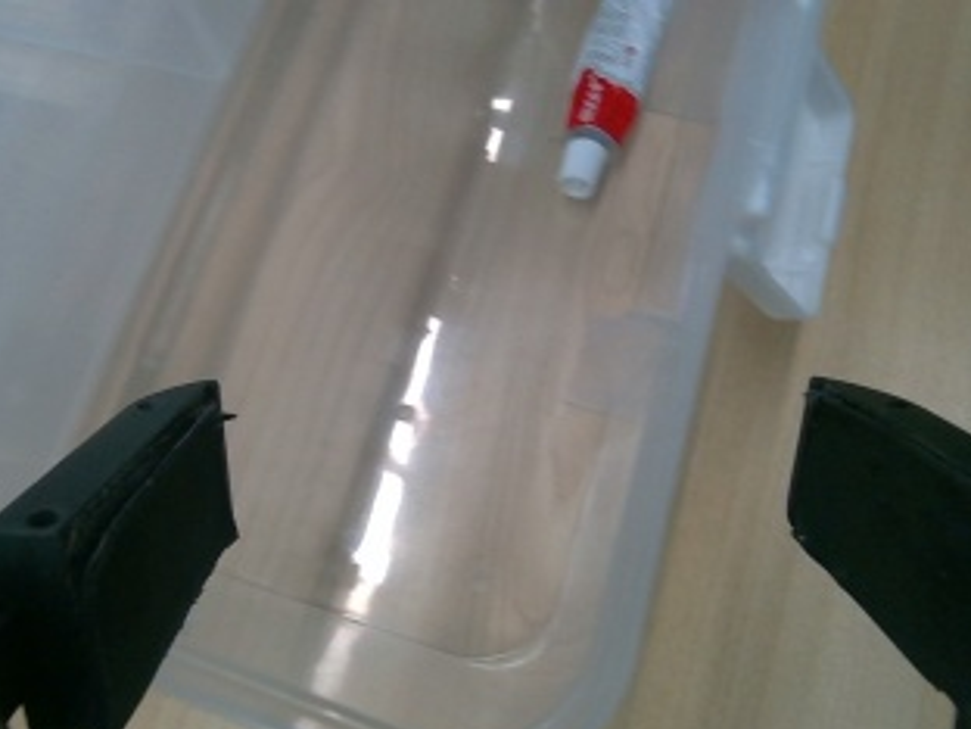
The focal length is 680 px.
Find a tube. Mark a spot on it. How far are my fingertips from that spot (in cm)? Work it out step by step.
Where the fingertips would meet: at (493, 419), depth: about 11.4 cm
Tube: at (617, 48), depth: about 25.2 cm
Forward = object depth - fingertip depth = 25.2 - 11.4 = 13.8 cm
Right of the fingertips: about 5.8 cm
Down from the fingertips: about -13.0 cm
Distance = sqrt(forward^2 + right^2 + down^2) = sqrt(13.8^2 + 5.8^2 + (-13.0)^2) = 19.8 cm
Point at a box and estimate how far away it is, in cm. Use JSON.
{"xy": [126, 197], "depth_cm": 28.6}
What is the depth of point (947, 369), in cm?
22.8
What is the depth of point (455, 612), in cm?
22.9
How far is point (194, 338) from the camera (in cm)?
26.5
